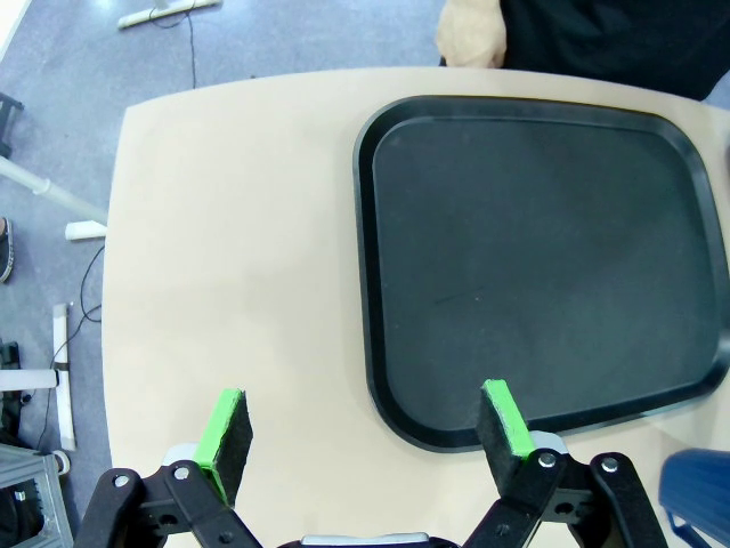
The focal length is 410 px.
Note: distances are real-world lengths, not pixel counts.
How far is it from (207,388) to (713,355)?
44.2cm

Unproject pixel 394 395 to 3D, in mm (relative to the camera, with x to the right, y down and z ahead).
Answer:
(21, 80, 281)

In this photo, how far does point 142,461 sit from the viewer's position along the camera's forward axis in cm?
27.6

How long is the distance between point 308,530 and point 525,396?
0.189 metres

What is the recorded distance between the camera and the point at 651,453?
0.272 meters

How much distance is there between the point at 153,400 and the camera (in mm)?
284

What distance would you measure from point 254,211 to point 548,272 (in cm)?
22.9

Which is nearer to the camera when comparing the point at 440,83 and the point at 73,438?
the point at 440,83

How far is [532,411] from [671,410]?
146mm

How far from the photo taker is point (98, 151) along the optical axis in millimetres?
1292

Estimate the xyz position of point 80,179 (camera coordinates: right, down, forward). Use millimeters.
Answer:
(-1077, -386, 1277)

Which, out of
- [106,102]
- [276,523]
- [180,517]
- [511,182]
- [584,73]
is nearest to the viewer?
[180,517]

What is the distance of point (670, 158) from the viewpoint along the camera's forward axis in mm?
309

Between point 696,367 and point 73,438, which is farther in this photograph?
point 73,438

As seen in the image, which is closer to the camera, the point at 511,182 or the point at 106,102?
the point at 511,182

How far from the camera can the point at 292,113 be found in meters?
0.319

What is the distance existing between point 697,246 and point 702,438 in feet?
0.597

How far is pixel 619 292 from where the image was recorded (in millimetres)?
290

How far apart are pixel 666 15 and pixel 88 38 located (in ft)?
7.141

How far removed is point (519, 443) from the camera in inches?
4.02

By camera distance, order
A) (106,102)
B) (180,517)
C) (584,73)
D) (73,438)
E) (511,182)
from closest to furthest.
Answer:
(180,517), (511,182), (584,73), (73,438), (106,102)

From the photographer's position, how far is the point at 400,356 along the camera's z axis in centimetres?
28.5

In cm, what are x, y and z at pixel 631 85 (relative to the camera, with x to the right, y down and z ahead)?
(28.7, -21.0, 34.1)
